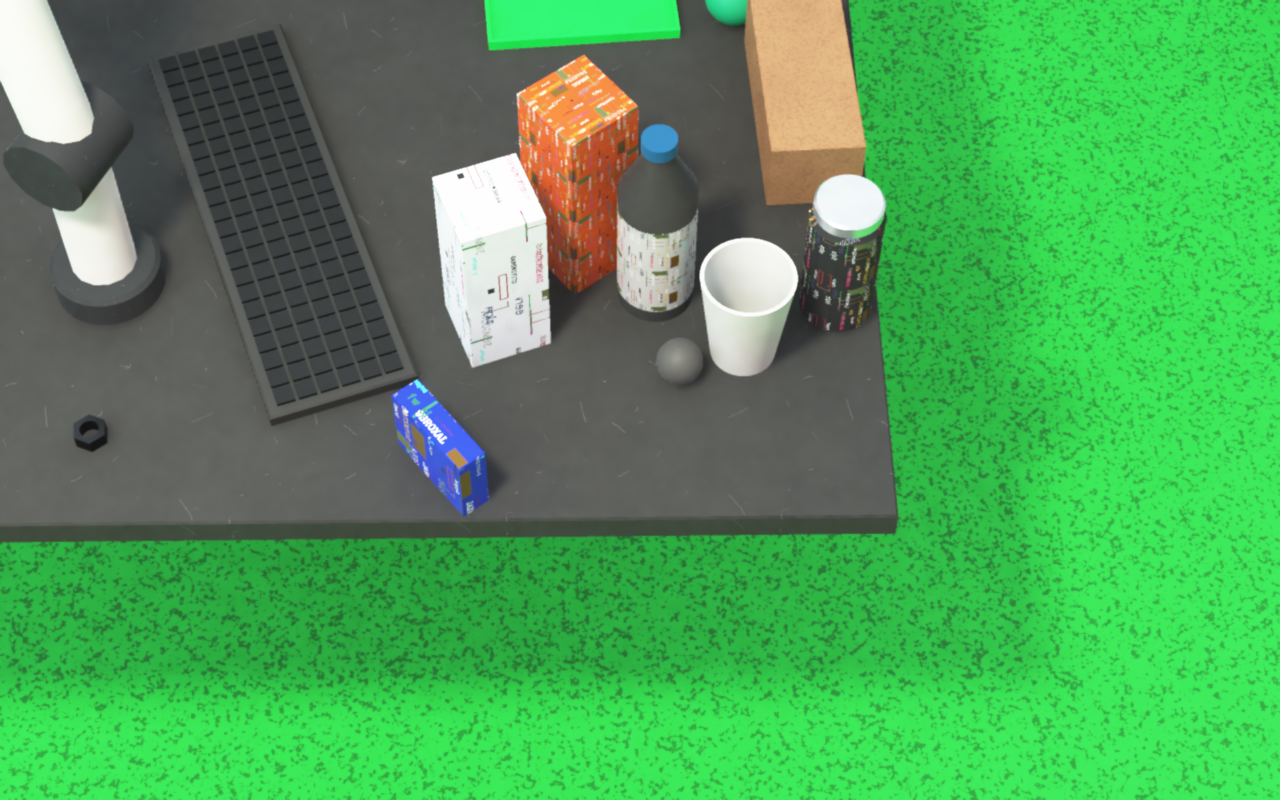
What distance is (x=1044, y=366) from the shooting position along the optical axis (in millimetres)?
2759

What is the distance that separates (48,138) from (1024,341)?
139.8 cm

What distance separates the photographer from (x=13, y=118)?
6.785 feet

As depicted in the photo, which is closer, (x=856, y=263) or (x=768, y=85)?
(x=856, y=263)

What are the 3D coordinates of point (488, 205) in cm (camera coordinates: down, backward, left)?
(-15.6, -179.2, 12.2)

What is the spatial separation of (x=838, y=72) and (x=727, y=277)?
0.248m

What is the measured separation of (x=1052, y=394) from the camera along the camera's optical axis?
2736 millimetres

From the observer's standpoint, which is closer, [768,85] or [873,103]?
[768,85]

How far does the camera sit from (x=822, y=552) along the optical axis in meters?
2.607

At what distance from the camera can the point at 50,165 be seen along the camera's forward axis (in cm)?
176.5

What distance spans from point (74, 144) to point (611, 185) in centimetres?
43.9

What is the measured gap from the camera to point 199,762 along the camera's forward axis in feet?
8.036

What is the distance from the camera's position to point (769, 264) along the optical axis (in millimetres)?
1878

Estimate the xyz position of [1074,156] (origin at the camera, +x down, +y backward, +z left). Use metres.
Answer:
(-0.322, -2.949, -0.575)

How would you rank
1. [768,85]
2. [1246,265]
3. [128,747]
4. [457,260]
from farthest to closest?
[1246,265] > [128,747] > [768,85] > [457,260]

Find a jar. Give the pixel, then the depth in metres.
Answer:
[842, 253], 1.844 metres

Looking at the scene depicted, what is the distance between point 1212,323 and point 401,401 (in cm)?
135.1

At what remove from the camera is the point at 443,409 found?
71.02 inches
